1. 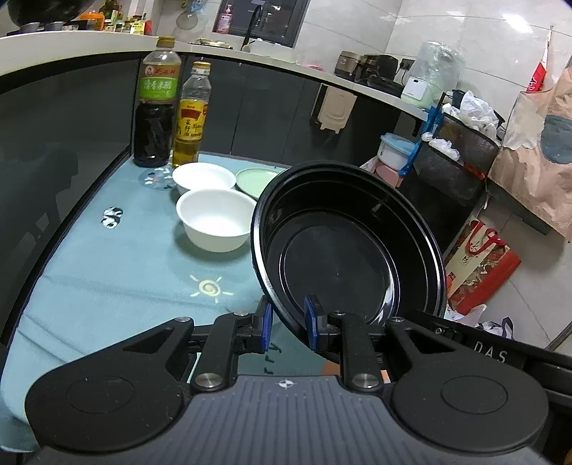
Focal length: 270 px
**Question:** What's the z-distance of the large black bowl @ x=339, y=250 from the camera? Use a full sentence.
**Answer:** Looking through the camera, the large black bowl @ x=339, y=250 is about 22.2 cm away.

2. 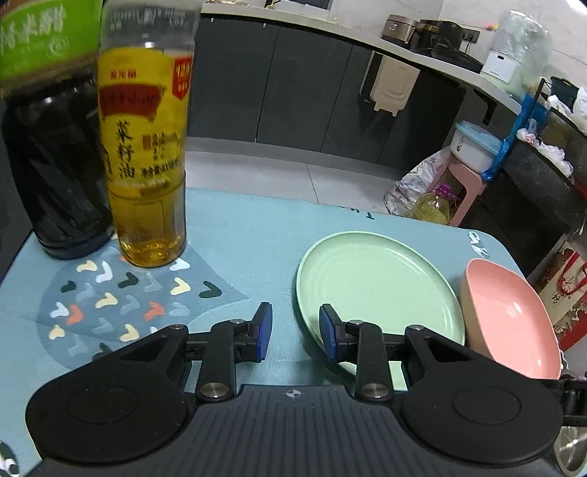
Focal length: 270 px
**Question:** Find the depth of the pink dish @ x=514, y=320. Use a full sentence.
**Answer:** The estimated depth of the pink dish @ x=514, y=320 from the camera is 21.3 cm.

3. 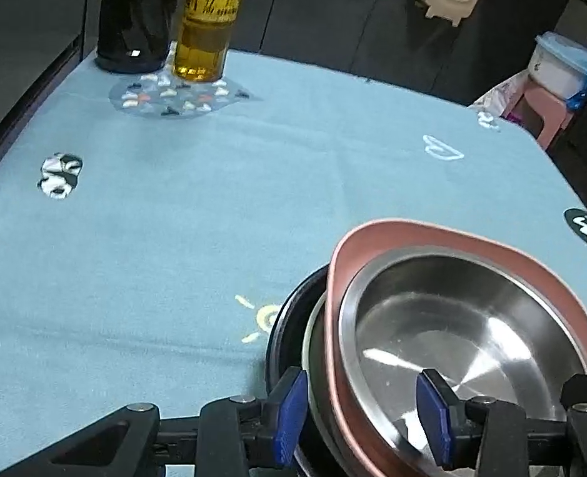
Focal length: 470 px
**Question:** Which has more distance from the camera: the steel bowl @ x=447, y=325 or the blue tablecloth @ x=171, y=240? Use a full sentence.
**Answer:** Depth comparison of the blue tablecloth @ x=171, y=240 and the steel bowl @ x=447, y=325: the farther is the blue tablecloth.

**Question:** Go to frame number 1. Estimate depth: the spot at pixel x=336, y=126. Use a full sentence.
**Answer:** The estimated depth of the spot at pixel x=336, y=126 from the camera is 146.7 cm.

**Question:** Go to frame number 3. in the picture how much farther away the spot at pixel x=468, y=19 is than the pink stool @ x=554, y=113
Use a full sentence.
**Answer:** Seen from the camera, the spot at pixel x=468, y=19 lies further off than the pink stool @ x=554, y=113 by about 37.4 cm.

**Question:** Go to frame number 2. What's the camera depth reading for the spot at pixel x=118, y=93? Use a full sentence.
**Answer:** The spot at pixel x=118, y=93 is at a depth of 9.4 cm.

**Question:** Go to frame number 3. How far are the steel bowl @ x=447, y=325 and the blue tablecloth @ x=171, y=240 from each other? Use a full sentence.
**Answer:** The 3D distance between the steel bowl @ x=447, y=325 and the blue tablecloth @ x=171, y=240 comes to 17.2 cm.

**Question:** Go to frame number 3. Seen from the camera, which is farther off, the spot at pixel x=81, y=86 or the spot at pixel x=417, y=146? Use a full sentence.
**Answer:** Between the spot at pixel x=81, y=86 and the spot at pixel x=417, y=146, the greater distance from the camera belongs to the spot at pixel x=417, y=146.

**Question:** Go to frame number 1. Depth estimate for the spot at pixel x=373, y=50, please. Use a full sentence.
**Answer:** Relative to the camera, the spot at pixel x=373, y=50 sits at a depth of 171.5 cm.

